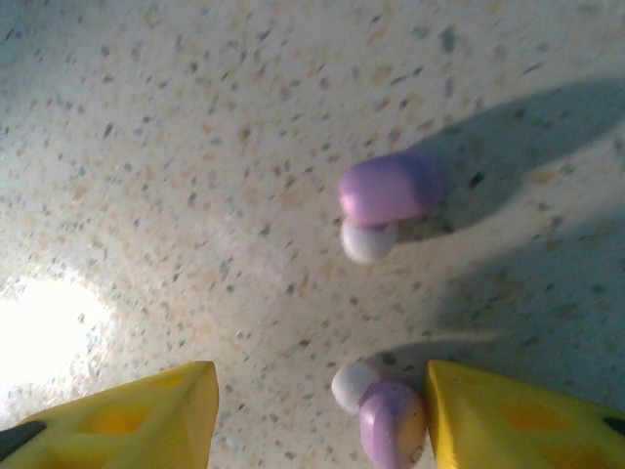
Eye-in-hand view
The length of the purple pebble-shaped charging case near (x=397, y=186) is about 2 centimeters.
